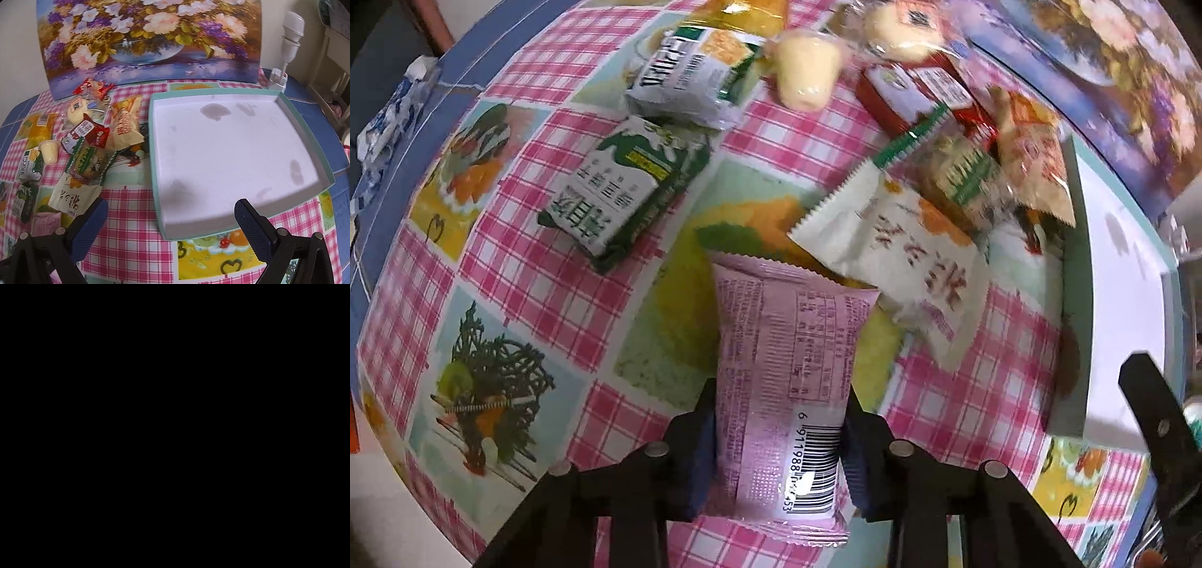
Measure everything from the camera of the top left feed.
distance camera to the spot at pixel (x=211, y=262) ... 129 mm.
the teal tray located at (x=152, y=138) range from camera ... 204 mm.
distant one of the shallow white cardboard tray located at (x=279, y=98), the checked tablecloth located at (x=127, y=202) ... The shallow white cardboard tray.
the spot at pixel (x=183, y=273) distance from the shallow white cardboard tray located at (x=279, y=98) ... 378 mm.
point-to-point distance the checked tablecloth located at (x=127, y=202)–the teal tray located at (x=152, y=138) ... 92 mm.
distance between the spot at pixel (x=184, y=75) and the spot at pixel (x=77, y=164) ... 294 mm.
the spot at pixel (x=156, y=51) depth from viewpoint ... 301 mm.
